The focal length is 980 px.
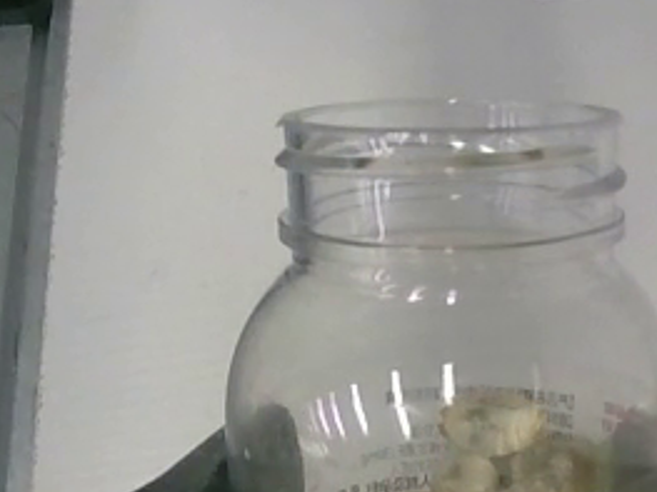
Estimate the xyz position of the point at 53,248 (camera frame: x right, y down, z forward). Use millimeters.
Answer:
(-112, 2, 424)

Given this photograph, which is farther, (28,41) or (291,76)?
(28,41)

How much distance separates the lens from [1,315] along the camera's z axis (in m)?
0.42

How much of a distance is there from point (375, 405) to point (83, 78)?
40.2cm

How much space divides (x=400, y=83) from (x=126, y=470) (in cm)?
20.2

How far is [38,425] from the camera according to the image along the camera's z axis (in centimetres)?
38.8

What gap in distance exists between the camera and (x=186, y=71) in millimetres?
459

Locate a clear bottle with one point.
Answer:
(460,455)

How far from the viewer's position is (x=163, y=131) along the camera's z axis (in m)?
0.45

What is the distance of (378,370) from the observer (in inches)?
3.52

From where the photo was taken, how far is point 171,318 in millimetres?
401

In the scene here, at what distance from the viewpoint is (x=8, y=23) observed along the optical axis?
48.9 centimetres

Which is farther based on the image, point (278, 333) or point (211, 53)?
point (211, 53)

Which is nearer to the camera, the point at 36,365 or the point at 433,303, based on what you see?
the point at 433,303

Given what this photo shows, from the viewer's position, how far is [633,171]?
0.41 metres

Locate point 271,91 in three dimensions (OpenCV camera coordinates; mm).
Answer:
(-24, -69, 448)

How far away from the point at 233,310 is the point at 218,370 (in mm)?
26
